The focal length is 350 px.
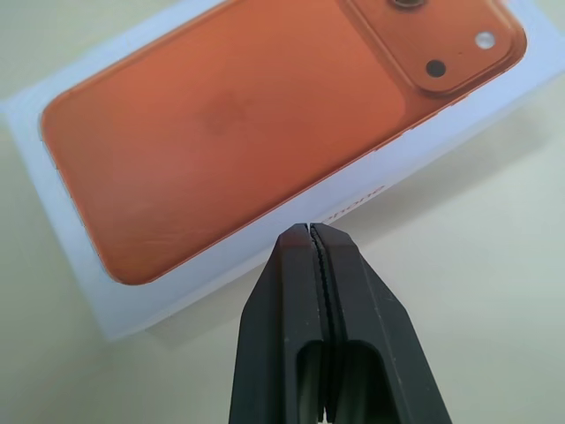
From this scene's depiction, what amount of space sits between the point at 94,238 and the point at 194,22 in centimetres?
8.4

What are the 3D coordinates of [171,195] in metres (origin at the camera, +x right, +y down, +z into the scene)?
(-0.033, -0.005, 0.109)

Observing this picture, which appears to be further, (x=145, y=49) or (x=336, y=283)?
(x=145, y=49)

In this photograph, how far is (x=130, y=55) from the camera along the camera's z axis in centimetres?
11.9

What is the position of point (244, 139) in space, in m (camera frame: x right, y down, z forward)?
(-0.011, -0.024, 0.113)

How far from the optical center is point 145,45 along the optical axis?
0.404ft

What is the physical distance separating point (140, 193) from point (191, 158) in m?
0.019

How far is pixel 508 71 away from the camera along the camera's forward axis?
0.115m

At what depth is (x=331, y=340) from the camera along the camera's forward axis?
0.061 meters

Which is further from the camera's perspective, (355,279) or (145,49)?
(145,49)

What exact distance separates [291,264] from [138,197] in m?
0.061

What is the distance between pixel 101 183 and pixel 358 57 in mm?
96

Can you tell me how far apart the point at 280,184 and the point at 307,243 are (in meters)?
0.034

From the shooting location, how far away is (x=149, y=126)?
0.374 feet

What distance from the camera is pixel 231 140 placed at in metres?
0.113

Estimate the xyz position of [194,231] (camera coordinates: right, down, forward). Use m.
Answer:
(-0.025, 0.006, 0.107)

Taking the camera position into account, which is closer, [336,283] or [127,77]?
[336,283]

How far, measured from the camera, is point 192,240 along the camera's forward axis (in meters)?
0.107

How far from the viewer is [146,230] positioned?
105 mm

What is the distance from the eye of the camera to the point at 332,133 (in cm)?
11.2

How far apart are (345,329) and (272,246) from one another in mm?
47
